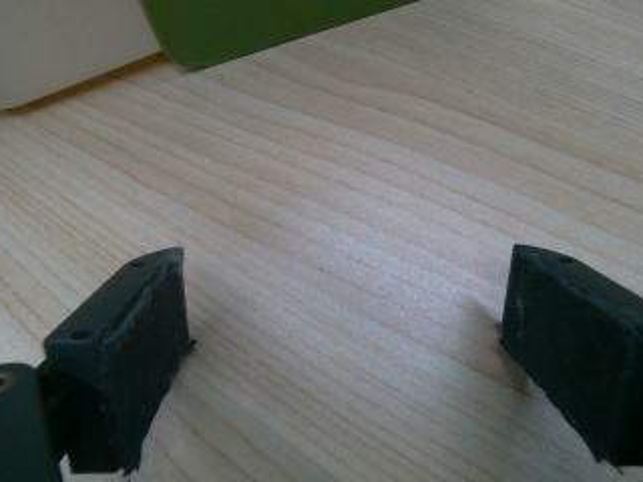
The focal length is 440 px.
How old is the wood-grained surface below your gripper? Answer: I can't tell its age from this photo.
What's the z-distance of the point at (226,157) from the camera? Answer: 13.0 centimeters
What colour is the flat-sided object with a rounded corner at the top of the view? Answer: It is green.
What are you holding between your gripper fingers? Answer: I'm not holding anything; the space between my fingers is empty.
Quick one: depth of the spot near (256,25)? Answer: 14.6 centimeters
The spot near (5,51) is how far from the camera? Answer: 11.9 centimeters
